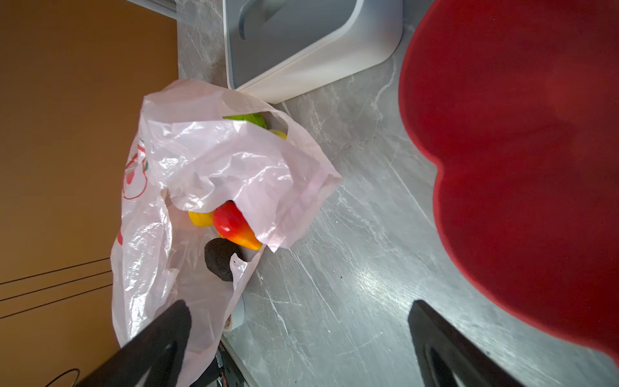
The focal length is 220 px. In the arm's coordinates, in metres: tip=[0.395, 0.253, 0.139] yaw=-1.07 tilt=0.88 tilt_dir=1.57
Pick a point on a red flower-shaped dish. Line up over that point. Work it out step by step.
Red flower-shaped dish: at (520, 167)
Going straight down, the gripper lands at: (408, 243)
Offset right in the image ≈ 0.062 m
Offset up in the image ≈ 0.059 m
Image right, in the arm's axes = (cos(yaw), sin(yaw)) = (cos(-1.07), sin(-1.07)) = (0.480, -0.877)
Image up, in the arm's axes = (-sin(yaw), cos(yaw)) = (0.877, 0.480)
Move = offset right × image right + offset up × image up = 0.062 × (0.480, -0.877) + 0.059 × (0.877, 0.480) = (0.082, -0.026) m
New position = tip + move = (0.395, 0.253) + (0.082, -0.026) = (0.477, 0.227) m
Distance to move = √(0.082² + (-0.026)²) = 0.086 m
Lined up to begin with (within 0.02 m)? 0.086 ≥ 0.02, so no
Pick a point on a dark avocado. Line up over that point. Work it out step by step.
Dark avocado: at (219, 260)
Going straight down, the gripper lands at: (408, 243)
Offset right in the image ≈ -0.278 m
Offset up in the image ≈ -0.083 m
Image right, in the arm's axes = (cos(yaw), sin(yaw)) = (cos(-1.07), sin(-1.07)) = (0.480, -0.877)
Image up, in the arm's axes = (-sin(yaw), cos(yaw)) = (0.877, 0.480)
Move = offset right × image right + offset up × image up = -0.278 × (0.480, -0.877) + (-0.083) × (0.877, 0.480) = (-0.206, 0.204) m
New position = tip + move = (0.395, 0.253) + (-0.206, 0.204) = (0.189, 0.457) m
Distance to move = √((-0.206)² + 0.204²) = 0.290 m
Lined up to begin with (within 0.02 m)? 0.290 ≥ 0.02, so no
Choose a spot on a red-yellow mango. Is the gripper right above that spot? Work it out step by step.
Red-yellow mango: at (234, 227)
Going straight down, the gripper lands at: (408, 243)
Offset right in the image ≈ -0.201 m
Offset up in the image ≈ -0.015 m, ignoring height (the point only appears above the landing spot because of the viewpoint)
Image right, in the arm's axes = (cos(yaw), sin(yaw)) = (cos(-1.07), sin(-1.07)) = (0.480, -0.877)
Image up, in the arm's axes = (-sin(yaw), cos(yaw)) = (0.877, 0.480)
Move = offset right × image right + offset up × image up = -0.201 × (0.480, -0.877) + (-0.015) × (0.877, 0.480) = (-0.110, 0.169) m
New position = tip + move = (0.395, 0.253) + (-0.110, 0.169) = (0.285, 0.422) m
Distance to move = √((-0.110)² + 0.169²) = 0.202 m
Lined up (within 0.02 m)? 0.202 ≥ 0.02, so no
